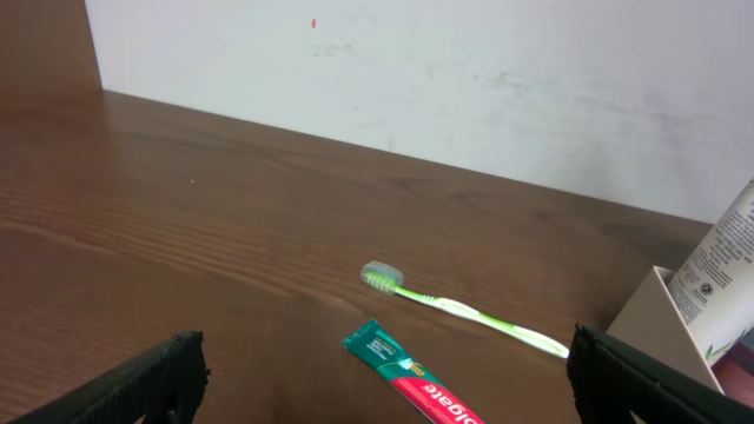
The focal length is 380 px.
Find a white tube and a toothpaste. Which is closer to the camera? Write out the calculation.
White tube: pixel (710, 287), depth ≈ 24.2 cm
Toothpaste: pixel (370, 343), depth ≈ 29.1 cm
Comparison: 24.2 < 29.1
Closer: white tube
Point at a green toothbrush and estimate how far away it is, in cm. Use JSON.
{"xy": [381, 276], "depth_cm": 35.5}
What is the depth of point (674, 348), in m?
0.239
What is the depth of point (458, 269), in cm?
40.0
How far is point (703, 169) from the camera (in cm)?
56.5
